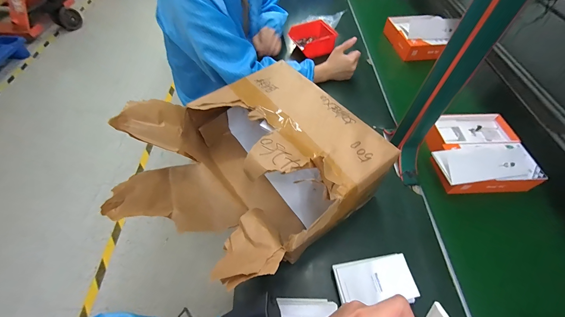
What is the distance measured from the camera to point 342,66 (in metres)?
0.719

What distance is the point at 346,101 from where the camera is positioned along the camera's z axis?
751 mm

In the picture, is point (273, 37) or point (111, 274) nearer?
point (273, 37)

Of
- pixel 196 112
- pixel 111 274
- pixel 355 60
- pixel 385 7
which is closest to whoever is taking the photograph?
pixel 196 112

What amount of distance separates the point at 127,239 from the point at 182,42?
3.374 feet

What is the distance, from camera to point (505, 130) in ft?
2.020

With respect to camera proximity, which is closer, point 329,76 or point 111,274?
point 329,76

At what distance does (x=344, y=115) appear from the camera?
0.458 metres

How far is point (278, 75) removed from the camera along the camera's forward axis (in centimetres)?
53.1

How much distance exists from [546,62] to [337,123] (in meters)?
1.714

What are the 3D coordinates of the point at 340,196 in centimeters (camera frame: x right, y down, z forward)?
(8.6, 5.6, 36.2)

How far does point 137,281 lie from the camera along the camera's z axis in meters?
1.148

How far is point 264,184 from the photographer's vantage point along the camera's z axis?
55.5 centimetres

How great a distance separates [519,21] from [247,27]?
136.9 cm

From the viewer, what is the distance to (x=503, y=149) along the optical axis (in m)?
0.531

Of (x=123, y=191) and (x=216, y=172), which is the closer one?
(x=123, y=191)

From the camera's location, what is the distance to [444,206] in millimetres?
532

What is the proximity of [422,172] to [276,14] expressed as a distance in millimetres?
669

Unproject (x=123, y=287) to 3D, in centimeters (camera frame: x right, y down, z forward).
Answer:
(-73.3, 59.2, 112.5)

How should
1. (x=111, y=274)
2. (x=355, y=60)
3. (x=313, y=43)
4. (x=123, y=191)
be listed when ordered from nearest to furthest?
1. (x=123, y=191)
2. (x=355, y=60)
3. (x=313, y=43)
4. (x=111, y=274)

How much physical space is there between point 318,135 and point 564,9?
5.221ft

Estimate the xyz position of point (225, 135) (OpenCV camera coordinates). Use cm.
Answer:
(-14.9, -6.0, 63.9)

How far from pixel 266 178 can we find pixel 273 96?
0.183 m
